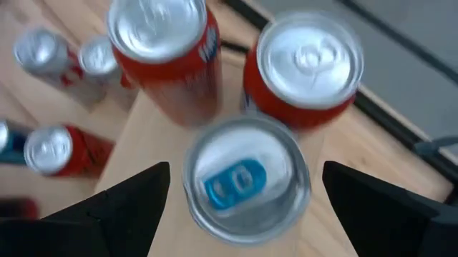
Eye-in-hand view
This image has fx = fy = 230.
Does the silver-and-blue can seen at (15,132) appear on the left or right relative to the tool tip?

Left.

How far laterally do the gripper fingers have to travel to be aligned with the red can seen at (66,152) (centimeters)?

18.9 centimeters left.

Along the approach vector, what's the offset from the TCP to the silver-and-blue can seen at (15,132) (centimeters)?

~14.4 centimeters.

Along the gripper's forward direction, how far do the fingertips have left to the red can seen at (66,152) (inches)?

~5.3 inches.

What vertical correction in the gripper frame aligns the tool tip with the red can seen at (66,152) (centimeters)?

5.8 centimeters down.

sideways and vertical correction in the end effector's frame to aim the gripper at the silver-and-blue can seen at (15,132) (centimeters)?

24.8 centimeters left / 3.8 centimeters down.

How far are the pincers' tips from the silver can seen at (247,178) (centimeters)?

~1.0 centimeters.

